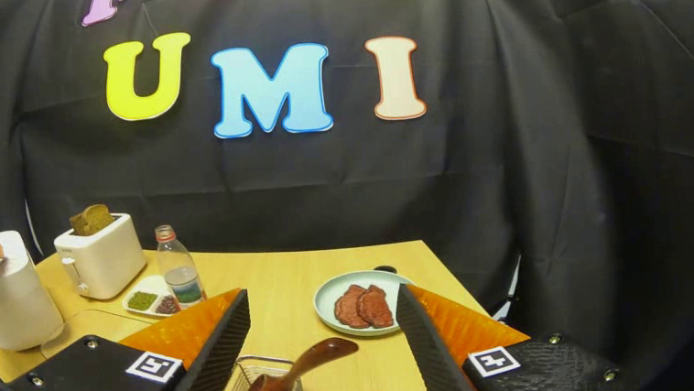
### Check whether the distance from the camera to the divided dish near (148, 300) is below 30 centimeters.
No

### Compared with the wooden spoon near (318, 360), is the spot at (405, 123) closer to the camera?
No

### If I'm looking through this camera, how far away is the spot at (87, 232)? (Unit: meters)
About 0.464 meters

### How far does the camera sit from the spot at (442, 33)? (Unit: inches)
About 30.1 inches

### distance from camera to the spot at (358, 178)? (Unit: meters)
About 0.826 meters

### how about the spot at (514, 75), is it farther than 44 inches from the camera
No

